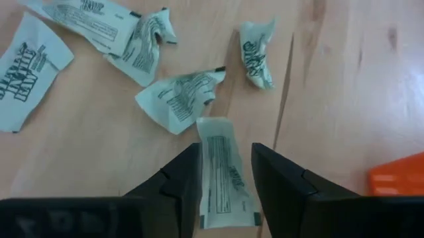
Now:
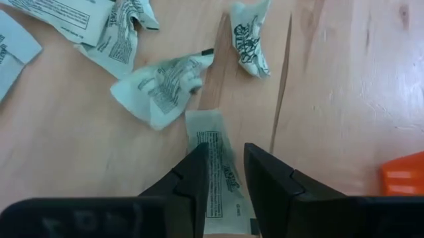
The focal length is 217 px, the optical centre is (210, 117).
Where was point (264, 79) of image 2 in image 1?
[268, 91]
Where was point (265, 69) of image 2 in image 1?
[270, 82]
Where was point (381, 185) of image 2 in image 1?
[369, 187]
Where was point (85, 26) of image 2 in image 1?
[113, 38]
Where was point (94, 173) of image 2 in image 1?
[118, 169]
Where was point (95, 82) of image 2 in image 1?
[120, 88]
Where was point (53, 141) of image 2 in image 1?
[83, 140]
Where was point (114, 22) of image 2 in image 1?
[139, 36]
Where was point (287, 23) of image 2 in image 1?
[290, 41]
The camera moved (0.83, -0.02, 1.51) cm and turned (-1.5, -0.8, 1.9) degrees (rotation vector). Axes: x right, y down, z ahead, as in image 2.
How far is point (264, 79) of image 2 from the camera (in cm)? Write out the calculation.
Same point in image 1: (268, 91)
Lens distortion: small
With the camera's turn undone = (268, 91) rotated by (1.5, 0.8, -1.9) degrees = (270, 83)
Disparity in x = 270 − 264 = 6 px, too small to triangulate
Depth ≈ 12.7 cm
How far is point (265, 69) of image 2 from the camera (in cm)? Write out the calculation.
Same point in image 1: (270, 82)
Lens distortion: small
With the camera's turn undone = (270, 82) rotated by (1.5, 0.8, -1.9) degrees = (272, 74)
Disparity in x = 272 − 265 = 7 px, too small to triangulate
Depth ≈ 11.9 cm
